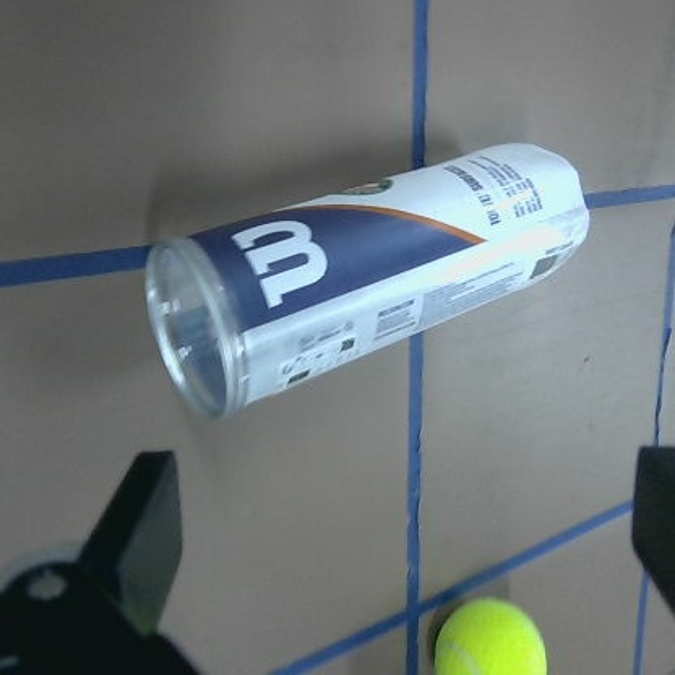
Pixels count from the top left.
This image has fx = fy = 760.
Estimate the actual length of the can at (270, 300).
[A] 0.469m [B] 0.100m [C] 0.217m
C
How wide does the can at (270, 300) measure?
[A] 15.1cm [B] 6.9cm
B
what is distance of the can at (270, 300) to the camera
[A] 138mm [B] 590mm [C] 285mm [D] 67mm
C
